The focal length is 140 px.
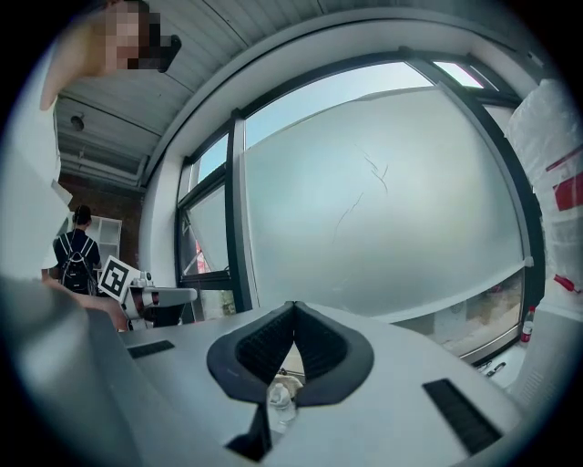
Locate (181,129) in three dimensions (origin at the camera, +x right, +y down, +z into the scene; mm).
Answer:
(-1215, -1115, 1027)

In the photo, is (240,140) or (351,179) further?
(240,140)

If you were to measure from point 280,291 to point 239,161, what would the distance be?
955 mm

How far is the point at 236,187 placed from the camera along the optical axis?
2.831 ft

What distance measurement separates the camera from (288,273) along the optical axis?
2.387ft

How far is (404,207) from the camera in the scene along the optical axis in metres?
0.530

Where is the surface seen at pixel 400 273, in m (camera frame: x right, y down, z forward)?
(0.468, 0.180, 0.508)

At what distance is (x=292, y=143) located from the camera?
2.676ft

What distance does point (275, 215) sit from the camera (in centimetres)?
80.2

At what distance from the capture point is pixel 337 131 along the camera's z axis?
0.699m

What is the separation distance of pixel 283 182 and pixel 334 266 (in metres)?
0.558

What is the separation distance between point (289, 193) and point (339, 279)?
534 mm

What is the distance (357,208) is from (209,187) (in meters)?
1.184

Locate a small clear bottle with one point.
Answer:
[277,402]

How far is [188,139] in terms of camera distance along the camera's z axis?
3.811ft

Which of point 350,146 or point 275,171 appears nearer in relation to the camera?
point 350,146

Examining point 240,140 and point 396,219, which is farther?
point 240,140

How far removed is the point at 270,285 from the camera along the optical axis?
2.517ft
